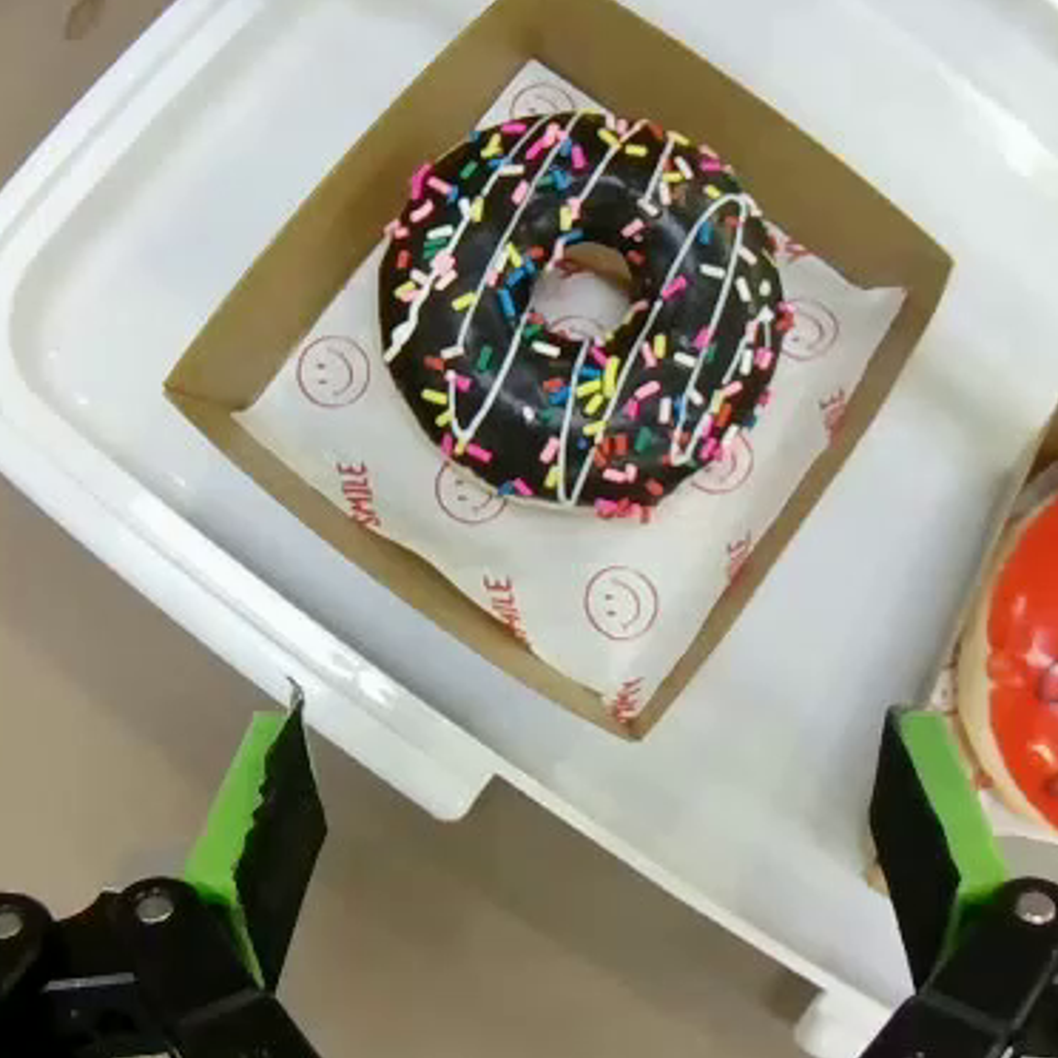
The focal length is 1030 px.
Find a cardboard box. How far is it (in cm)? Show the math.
Pixel: (550, 15)
Opposite edges: (383, 585), (754, 99)
Size in pixels = sqrt((754 - 383)^2 + (585 - 99)^2) = 611 px
Real size: about 14.3 cm
Distance = focal length * real size / size in pixels = 1030 * 14.3 / 611 = 24.1 cm
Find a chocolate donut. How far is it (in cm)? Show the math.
Pixel: (561, 419)
Opposite edges: (383, 271), (777, 346)
Size in pixels = sqrt((777 - 383)^2 + (346 - 271)^2) = 401 px
Real size: about 8.9 cm
Distance = focal length * real size / size in pixels = 1030 * 8.9 / 401 = 22.9 cm
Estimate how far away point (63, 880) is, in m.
0.224
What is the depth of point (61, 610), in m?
0.235
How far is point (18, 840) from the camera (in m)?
0.224
